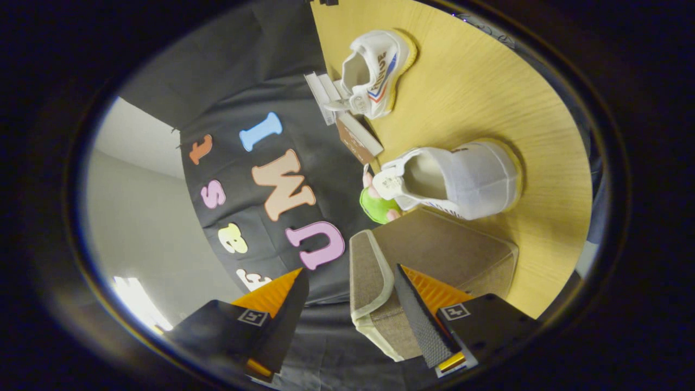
Q: What's the distance from my viewpoint to the surface at (225, 154)?
A: It's about 37.9 inches away.
Q: farther from camera: the surface at (346, 80) than the surface at (288, 240)?
A: no
Q: Quick sanity check: the surface at (341, 219) more than 81 inches out from the camera?
A: no
Q: distance from camera to the surface at (313, 96)?
A: Looks like 34.3 inches.
Q: What's the spatial distance between the surface at (313, 96) and the surface at (346, 80)?
A: My estimate is 34.8 inches.
Q: Please report the distance between the lens and the surface at (251, 240).
A: About 40.8 inches from the camera.
Q: How much is the distance from the surface at (341, 219) to the surface at (288, 240)?
A: Just about 14.5 inches.
